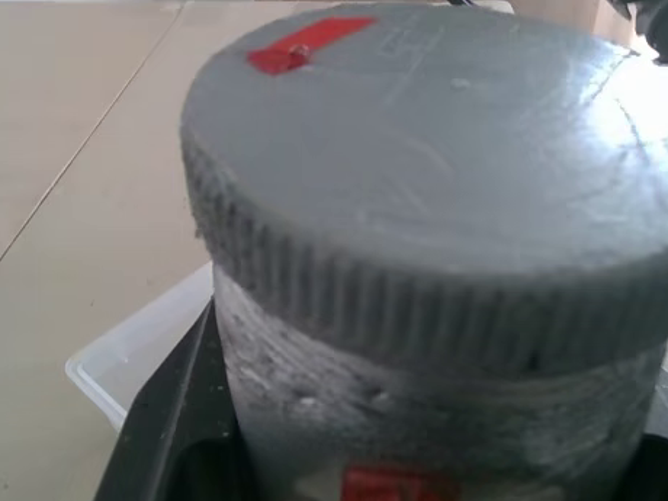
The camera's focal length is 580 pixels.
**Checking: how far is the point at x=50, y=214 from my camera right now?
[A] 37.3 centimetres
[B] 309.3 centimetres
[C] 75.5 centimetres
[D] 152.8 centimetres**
A

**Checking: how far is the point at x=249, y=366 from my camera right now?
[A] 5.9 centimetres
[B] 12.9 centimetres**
A

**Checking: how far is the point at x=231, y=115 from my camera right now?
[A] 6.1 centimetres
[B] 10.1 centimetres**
A

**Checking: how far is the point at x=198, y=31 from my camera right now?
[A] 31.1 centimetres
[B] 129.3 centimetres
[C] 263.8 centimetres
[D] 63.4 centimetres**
D

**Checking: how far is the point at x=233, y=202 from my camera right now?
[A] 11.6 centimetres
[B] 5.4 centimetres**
B

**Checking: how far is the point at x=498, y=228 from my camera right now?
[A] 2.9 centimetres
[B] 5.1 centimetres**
B

